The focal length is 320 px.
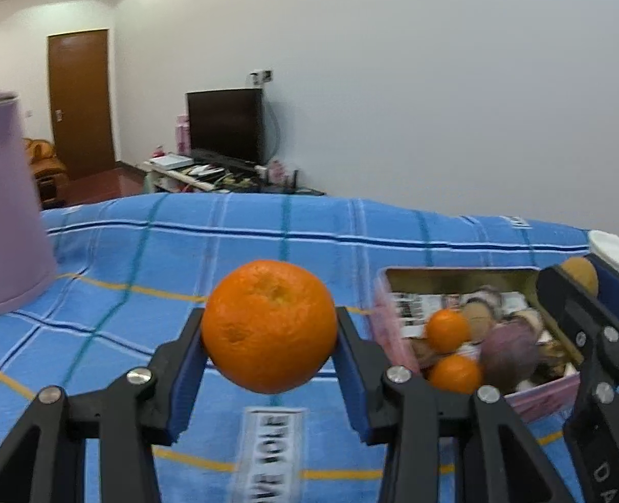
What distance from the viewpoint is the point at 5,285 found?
211mm

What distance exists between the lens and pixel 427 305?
11.31 inches

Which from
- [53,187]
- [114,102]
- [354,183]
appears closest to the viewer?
[354,183]

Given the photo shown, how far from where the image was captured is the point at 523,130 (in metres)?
0.929

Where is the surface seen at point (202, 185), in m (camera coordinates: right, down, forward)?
(-0.608, -0.379, 1.694)

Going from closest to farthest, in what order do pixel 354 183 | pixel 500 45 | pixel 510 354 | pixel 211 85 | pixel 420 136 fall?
pixel 510 354 → pixel 500 45 → pixel 420 136 → pixel 354 183 → pixel 211 85

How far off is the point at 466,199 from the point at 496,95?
17.94 inches

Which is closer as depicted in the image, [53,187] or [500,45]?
[500,45]

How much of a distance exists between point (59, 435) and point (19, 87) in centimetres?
458.7

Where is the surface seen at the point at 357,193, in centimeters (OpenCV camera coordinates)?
(24.3, -28.9, 154.1)

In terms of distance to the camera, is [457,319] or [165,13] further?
[165,13]

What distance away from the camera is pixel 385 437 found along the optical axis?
0.226 feet

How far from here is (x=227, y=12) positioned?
1615 mm

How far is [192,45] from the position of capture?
6.401 feet

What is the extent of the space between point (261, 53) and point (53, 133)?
128.66 inches

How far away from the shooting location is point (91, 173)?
3471mm

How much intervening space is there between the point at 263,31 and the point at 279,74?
32.0cm

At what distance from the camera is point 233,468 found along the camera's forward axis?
0.480ft

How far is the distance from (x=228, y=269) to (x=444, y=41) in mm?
1279

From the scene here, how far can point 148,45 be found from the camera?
237.4 centimetres

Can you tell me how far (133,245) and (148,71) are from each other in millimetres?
3185

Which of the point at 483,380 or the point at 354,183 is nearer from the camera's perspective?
the point at 483,380

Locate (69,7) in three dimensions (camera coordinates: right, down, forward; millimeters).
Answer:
(-3028, -3227, 2214)
